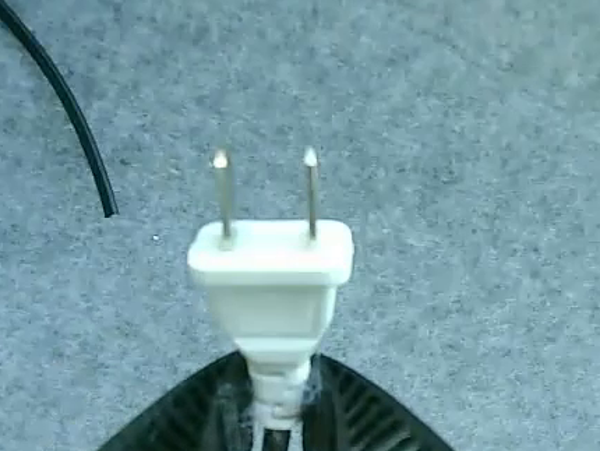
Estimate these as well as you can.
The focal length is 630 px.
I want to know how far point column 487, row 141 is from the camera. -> 278 millimeters
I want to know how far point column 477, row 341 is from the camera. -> 301 millimeters
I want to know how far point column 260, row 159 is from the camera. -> 251 millimeters
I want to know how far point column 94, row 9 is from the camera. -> 223 millimeters
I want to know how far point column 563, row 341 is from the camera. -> 316 millimeters
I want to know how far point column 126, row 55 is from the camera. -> 228 millimeters
